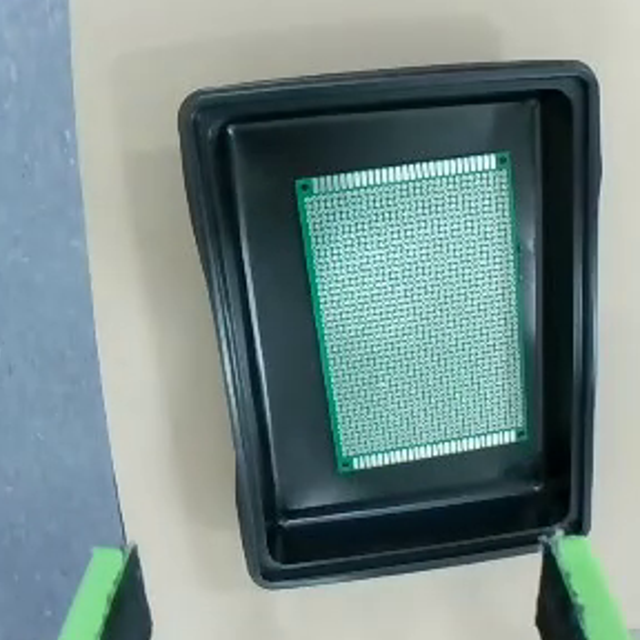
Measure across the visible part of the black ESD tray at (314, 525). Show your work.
True size ≈ 13.1 cm
Opposite edges: (218, 340), (594, 298)
Apparent size = √((594 − 218)² + (340 − 298)²) = 378 px
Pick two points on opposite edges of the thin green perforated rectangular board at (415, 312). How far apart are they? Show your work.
True size ≈ 7.9 cm
Opposite edges: (316, 326), (521, 299)
Apparent size = √((521 − 316)² + (326 − 299)²) = 207 px
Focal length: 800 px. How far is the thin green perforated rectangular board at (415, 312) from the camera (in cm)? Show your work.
Depth = focal length × true size / apparent size = 800 × 7.9 / 207 = 30.5 cm
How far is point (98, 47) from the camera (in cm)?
26.2
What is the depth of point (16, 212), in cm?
111.7
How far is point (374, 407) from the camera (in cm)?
31.1
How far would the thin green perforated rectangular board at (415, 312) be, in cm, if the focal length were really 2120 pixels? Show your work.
Depth = focal length × true size / apparent size = 2120 × 7.9 / 207 = 80.9 cm
